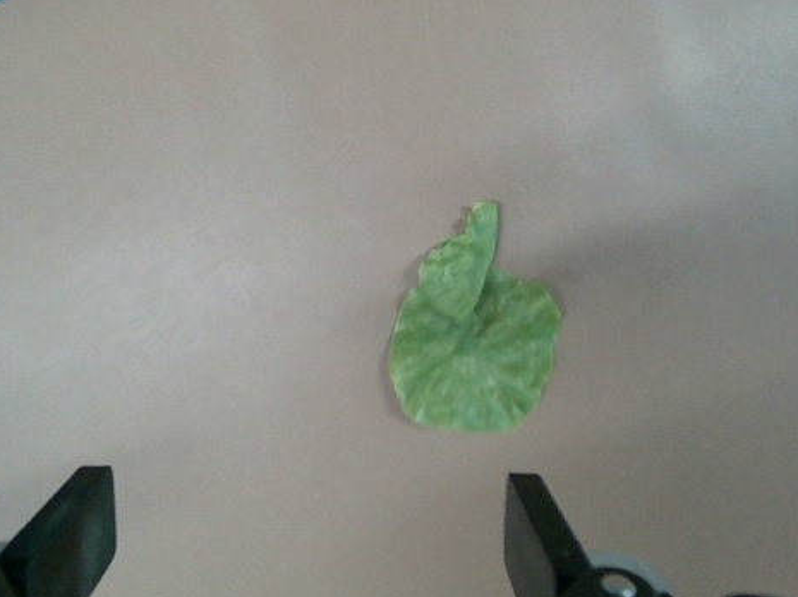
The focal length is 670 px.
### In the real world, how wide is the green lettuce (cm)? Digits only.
10

